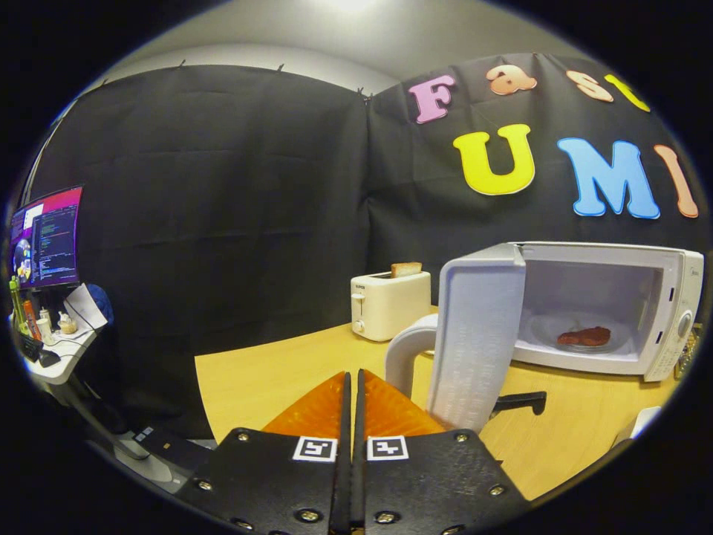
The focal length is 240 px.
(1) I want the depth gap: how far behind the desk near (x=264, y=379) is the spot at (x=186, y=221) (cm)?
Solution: about 27.6 centimetres
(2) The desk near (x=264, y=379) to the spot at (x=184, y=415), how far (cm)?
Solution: about 72.7 centimetres
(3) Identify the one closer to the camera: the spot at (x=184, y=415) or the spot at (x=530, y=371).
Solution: the spot at (x=530, y=371)
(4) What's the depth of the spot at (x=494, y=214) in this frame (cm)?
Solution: about 70.0 centimetres
